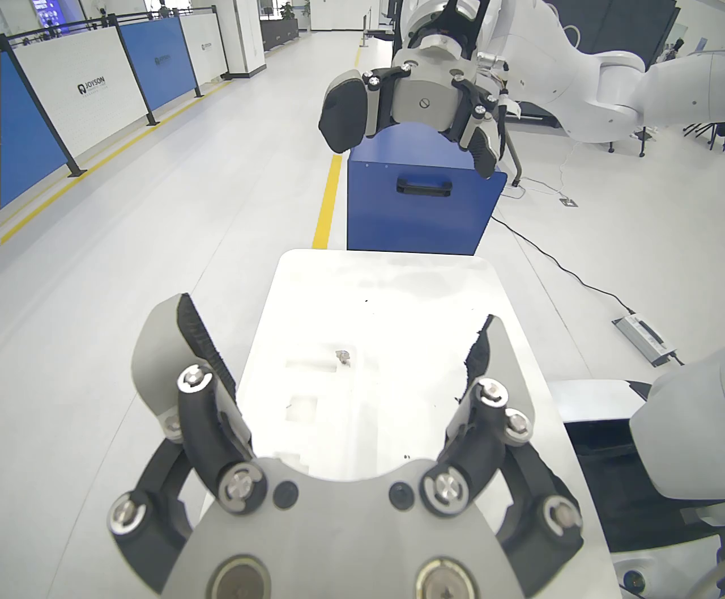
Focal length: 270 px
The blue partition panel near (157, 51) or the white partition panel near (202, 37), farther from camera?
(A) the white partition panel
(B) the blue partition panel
A
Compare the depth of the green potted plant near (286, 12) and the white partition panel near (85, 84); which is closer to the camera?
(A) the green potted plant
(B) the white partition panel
B
